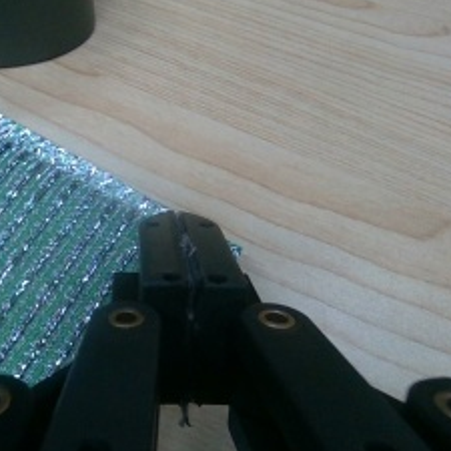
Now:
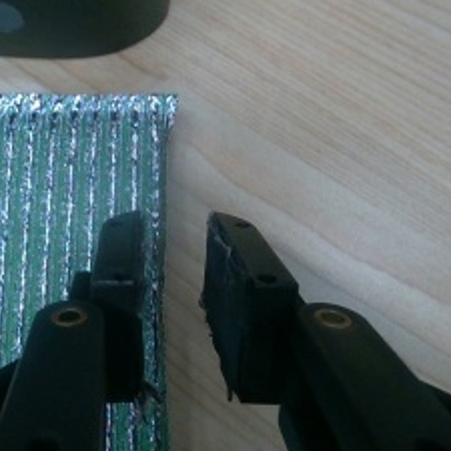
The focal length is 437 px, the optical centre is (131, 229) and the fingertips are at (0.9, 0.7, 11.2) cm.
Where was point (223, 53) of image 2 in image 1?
[147, 53]
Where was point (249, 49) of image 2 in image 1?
[169, 48]
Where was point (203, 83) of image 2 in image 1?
[133, 76]
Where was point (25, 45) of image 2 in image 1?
out of view
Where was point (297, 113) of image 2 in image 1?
[220, 91]
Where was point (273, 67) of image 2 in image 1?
[193, 60]
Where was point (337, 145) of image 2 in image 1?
[261, 112]
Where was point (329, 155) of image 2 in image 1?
[256, 121]
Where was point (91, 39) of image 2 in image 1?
[27, 44]
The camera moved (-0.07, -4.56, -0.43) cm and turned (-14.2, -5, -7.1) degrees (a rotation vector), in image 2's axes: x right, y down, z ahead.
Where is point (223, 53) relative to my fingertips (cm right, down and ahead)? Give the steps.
In image 1: (147, 53)
Lens distortion: small
Corrected for the turn = (147, 53) rotated by (14.2, 5, 7.1) degrees = (223, -86)
Parallax in y = -86 - 53 = -139 px
Pixels from centre = -86 - 229 = -315 px
Depth = (focal length * move down - pixels from centre * move ahead) / parallax = (437 * (-4.56) - (-315) * (-0.43)) / (-139) = (-1992.72 - 135.45) / (-139) = -2128.17 / (-139) = 15.3 cm
Right of the camera = (x - centre x) * depth / focal length = (223 - 131) * 15.3 / 437 = 3.2 cm
Down from the camera = (y - centre y) * depth / focal length = (53 - 229) * 15.3 / 437 = -6.2 cm
From the fingertips = (right, down, depth) - fingertips = (3.2, -6.2, 15.3) - (0.9, 0.7, 11.2) = (2.3, -6.9, 4.1) cm
Between the fingers? no
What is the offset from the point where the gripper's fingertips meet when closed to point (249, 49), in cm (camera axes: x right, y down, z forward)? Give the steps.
In image 1: (169, 48)
Lens distortion: small
Corrected for the turn = (169, 48) rotated by (14.2, 5, 7.1) degrees = (250, -90)
Parallax in y = -90 - 49 = -139 px
Pixels from centre = -90 - 229 = -319 px
Depth = (focal length * move down - pixels from centre * move ahead) / parallax = (437 * (-4.56) - (-319) * (-0.43)) / (-139) = (-1992.72 - 137.17) / (-139) = -2129.89 / (-139) = 15.3 cm
Right of the camera = (x - centre x) * depth / focal length = (249 - 131) * 15.3 / 437 = 4.1 cm
Down from the camera = (y - centre y) * depth / focal length = (49 - 229) * 15.3 / 437 = -6.3 cm
From the fingertips = (right, down, depth) - fingertips = (4.1, -6.3, 15.3) - (0.9, 0.7, 11.2) = (3.2, -7.0, 4.1) cm
Between the fingers? no
